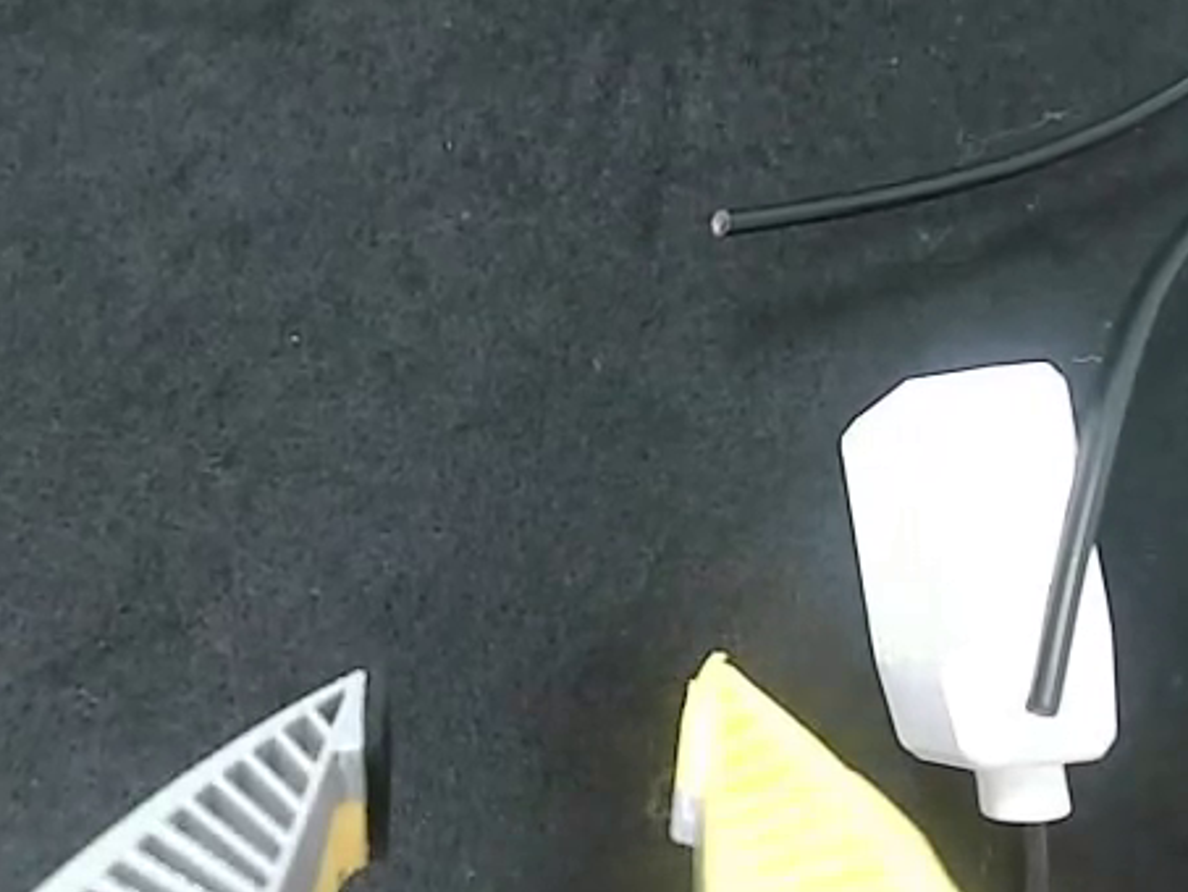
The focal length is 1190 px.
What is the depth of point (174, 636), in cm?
17.2
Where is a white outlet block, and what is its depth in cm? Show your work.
Location: (974, 565)
Endpoints: (948, 374), (1022, 822)
Size in the image = sqrt((1022 - 948)^2 + (822 - 374)^2) = 454 px
Physical size: about 5.7 cm
Depth = focal length * physical size / size in the image = 1190 * 5.7 / 454 = 14.9 cm
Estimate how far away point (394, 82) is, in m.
0.184
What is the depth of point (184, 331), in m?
0.179
